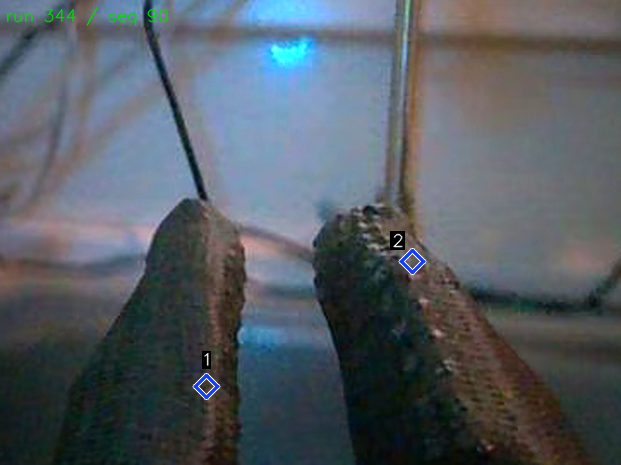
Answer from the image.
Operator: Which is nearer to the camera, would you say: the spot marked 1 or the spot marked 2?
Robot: the spot marked 1
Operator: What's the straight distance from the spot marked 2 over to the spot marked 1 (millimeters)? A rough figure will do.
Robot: approx. 33 mm
